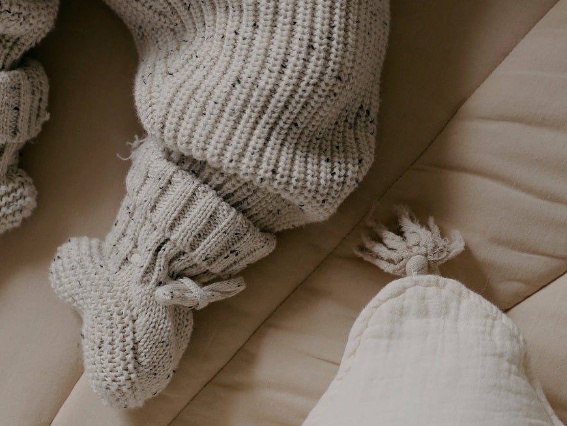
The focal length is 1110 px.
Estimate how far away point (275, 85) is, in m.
0.488
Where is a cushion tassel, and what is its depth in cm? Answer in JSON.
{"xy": [408, 246], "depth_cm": 52.9}
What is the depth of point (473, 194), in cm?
54.5
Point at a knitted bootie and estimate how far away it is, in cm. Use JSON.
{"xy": [151, 274], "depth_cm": 51.9}
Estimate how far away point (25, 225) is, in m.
0.574
